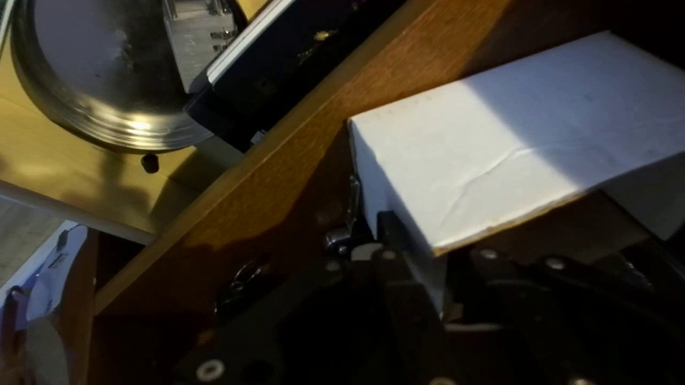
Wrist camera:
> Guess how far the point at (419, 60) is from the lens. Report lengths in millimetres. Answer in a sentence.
The point at (419, 60) appears at a camera distance of 191 mm.
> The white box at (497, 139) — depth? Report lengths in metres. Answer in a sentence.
The depth of the white box at (497, 139) is 0.168 m.
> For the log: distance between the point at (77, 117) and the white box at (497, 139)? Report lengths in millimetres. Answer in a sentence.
The real-world distance between the point at (77, 117) and the white box at (497, 139) is approximately 265 mm.
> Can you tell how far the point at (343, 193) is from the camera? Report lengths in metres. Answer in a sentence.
The camera sees the point at (343, 193) at a depth of 0.236 m.
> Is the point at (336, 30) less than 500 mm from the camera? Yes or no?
Yes.
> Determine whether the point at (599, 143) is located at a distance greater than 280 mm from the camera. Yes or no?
No.
